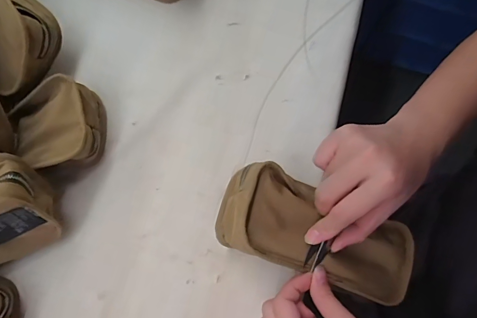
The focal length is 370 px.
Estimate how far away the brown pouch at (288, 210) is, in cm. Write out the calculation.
Edges: (223, 195), (412, 266)
Real size ≈ 18.6 cm
Apparent size = sqrt((412 - 223)^2 + (266 - 195)^2) = 202 px
Depth = focal length * real size / apparent size = 370 * 18.6 / 202 = 34.1 cm
